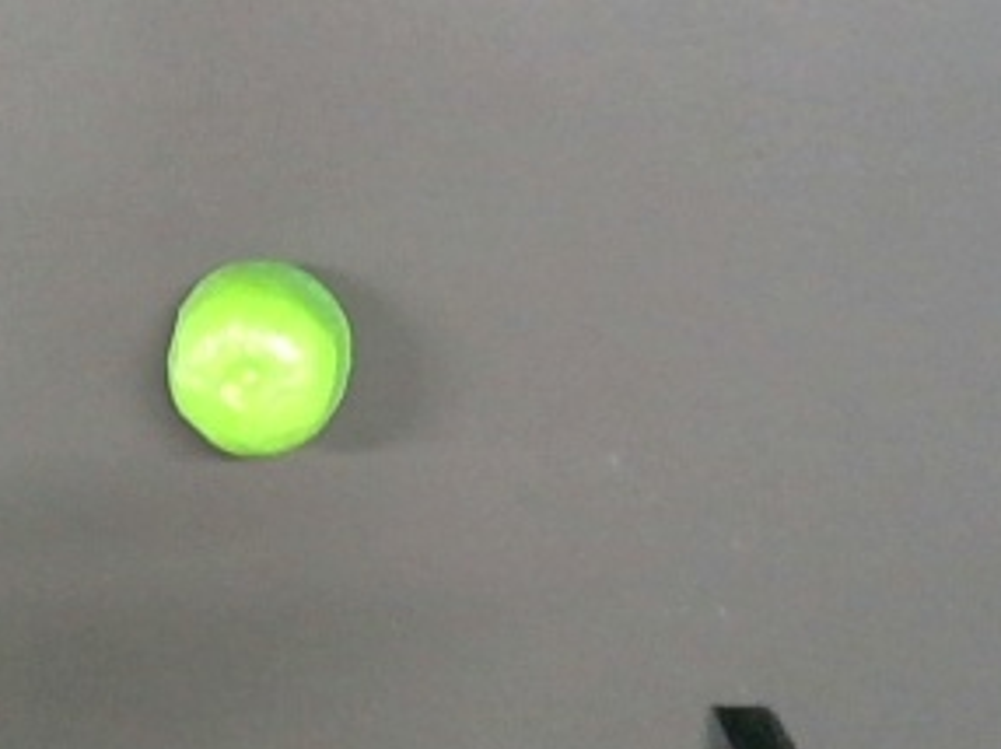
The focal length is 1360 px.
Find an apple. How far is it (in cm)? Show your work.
Pixel: (260, 358)
Edge pixels: (259, 260), (259, 456)
Size in the image = 456 − 260 = 196 px
Physical size ≈ 7.8 cm
Depth = focal length × physical size ÷ size in the image = 1360 × 7.8 ÷ 196 = 54.1 cm
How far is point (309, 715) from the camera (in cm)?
60.9
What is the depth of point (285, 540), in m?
0.60
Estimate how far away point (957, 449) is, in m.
0.59
